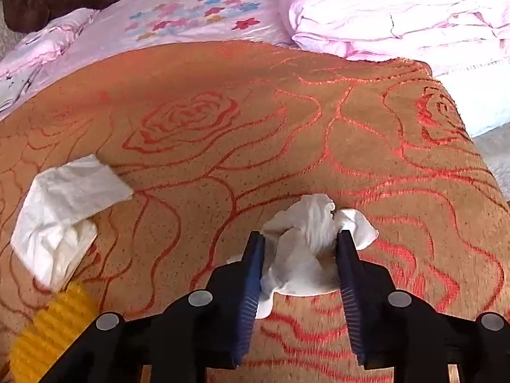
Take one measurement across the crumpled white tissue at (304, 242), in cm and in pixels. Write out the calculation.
Real span ≈ 3.6 cm
Edges: (291, 205), (324, 294)
Span in pixels = sqrt((324 - 291)^2 + (294 - 205)^2) = 95 px
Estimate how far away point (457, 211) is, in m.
0.140
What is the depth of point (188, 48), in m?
0.299
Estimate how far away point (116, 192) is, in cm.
14.8
